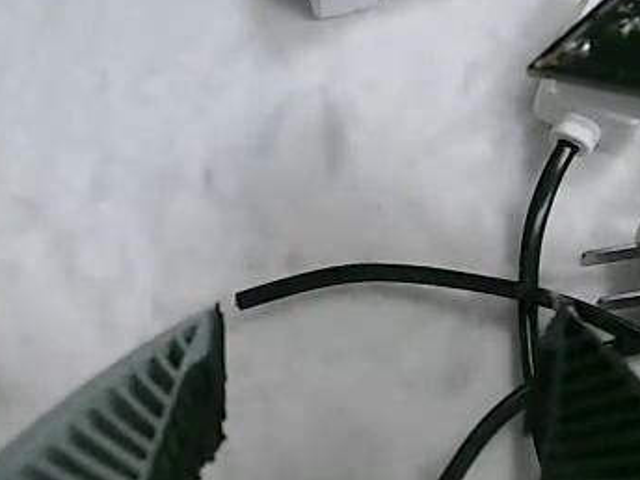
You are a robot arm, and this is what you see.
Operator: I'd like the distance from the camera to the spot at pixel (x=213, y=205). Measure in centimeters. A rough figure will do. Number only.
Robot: 23
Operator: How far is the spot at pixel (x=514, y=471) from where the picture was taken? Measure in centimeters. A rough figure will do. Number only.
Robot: 20
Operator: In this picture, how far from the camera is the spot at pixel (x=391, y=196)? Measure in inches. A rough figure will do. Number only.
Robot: 9
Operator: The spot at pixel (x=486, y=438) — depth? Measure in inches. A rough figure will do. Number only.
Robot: 8
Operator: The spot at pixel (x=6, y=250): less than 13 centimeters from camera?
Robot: no
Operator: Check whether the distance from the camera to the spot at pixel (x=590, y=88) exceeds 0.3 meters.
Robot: no
